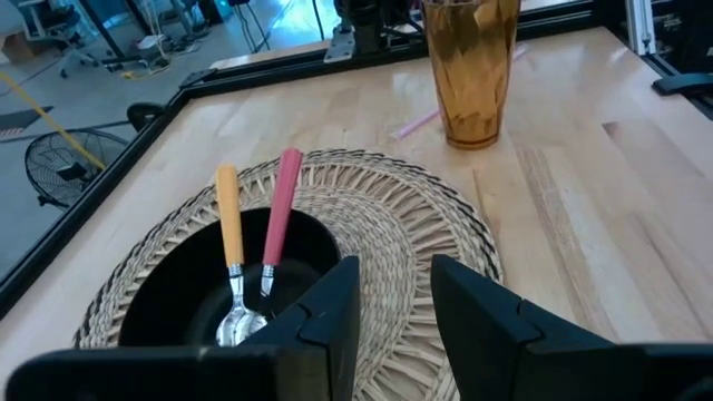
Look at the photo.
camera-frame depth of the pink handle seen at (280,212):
28.6 cm.
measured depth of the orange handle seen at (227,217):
29.4 cm.
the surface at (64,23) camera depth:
433.6 cm.
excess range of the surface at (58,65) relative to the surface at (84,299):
434.6 cm.
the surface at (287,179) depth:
29.1 cm.
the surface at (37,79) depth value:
445.9 cm.
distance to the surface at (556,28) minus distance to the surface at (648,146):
21.1 cm.
